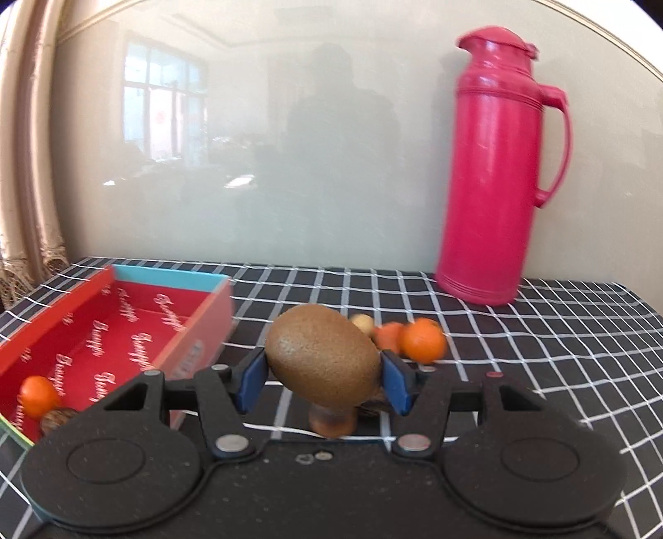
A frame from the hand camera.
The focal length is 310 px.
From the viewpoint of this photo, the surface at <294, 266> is 48.1 centimetres away.
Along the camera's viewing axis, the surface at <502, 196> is 33.3 centimetres out.
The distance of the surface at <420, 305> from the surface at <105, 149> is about 64.2 centimetres.
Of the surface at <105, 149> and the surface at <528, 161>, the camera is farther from the surface at <105, 149>.
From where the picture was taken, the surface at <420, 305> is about 38.1 centimetres away.
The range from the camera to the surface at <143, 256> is 54.7 centimetres.
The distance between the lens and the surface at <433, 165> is 43.7 centimetres.
